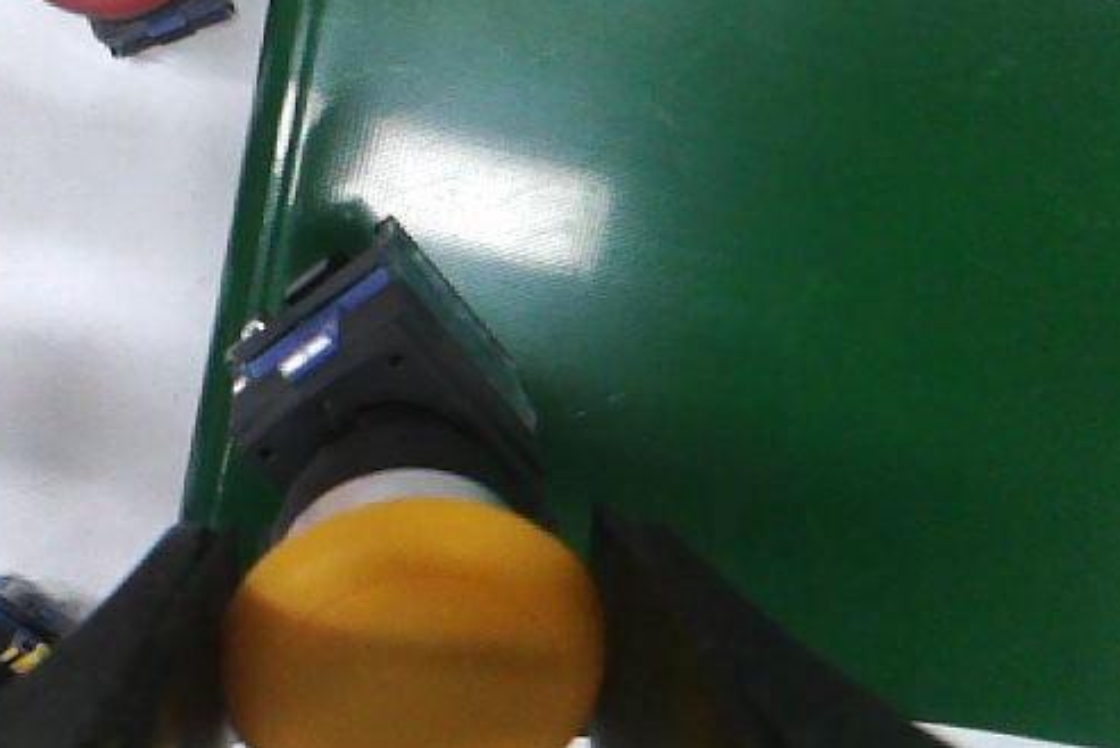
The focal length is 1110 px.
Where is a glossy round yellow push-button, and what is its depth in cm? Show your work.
Position in the image: (414, 642)
Edges: (223, 657), (603, 657)
Span in the image = 603 − 223 = 380 px
Physical span ≈ 3.8 cm
Distance = focal length × physical span ÷ span in the image = 1110 × 3.8 ÷ 380 = 11.1 cm
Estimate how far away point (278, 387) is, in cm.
15.1
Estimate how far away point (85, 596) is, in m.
0.284
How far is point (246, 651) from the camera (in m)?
0.110
